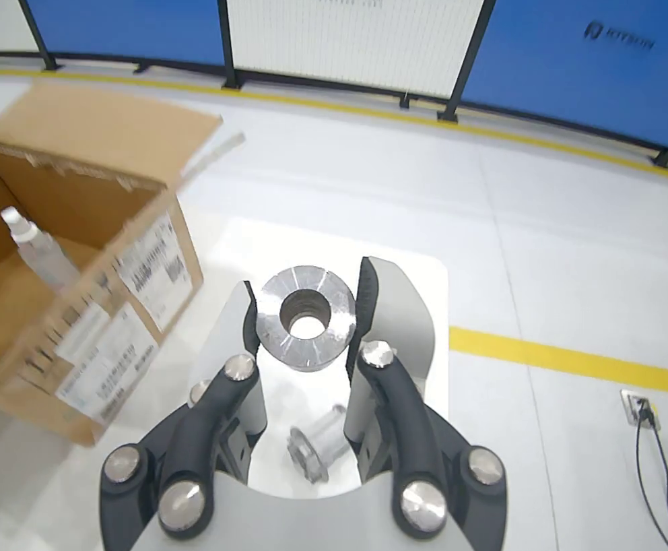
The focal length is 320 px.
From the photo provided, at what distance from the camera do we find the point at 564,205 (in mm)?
1695

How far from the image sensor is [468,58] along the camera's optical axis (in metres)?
1.929

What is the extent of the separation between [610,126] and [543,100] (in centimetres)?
49.5

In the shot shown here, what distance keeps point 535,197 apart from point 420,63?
3.528 ft

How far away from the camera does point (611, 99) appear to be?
196.9cm

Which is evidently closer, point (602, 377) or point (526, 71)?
point (602, 377)

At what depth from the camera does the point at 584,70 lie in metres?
1.879

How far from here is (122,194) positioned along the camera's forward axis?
34.6 centimetres

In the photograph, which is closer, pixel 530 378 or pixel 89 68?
pixel 530 378

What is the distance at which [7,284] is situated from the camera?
16.08 inches

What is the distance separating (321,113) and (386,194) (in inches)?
33.46

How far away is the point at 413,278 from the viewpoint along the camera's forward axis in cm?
49.5

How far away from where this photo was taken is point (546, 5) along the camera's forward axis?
1.674m

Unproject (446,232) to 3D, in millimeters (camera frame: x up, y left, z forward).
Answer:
(168, -481, 1458)

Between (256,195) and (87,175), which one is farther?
(256,195)

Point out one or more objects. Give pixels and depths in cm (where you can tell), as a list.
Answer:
- bottle (36, 251): 32.8 cm
- ring (308, 354)
- spool (318, 446): 30.0 cm
- box (119, 318): 29.9 cm

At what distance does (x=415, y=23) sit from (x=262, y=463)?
2286 millimetres

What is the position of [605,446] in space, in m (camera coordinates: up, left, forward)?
(-0.510, -0.801, 0.970)
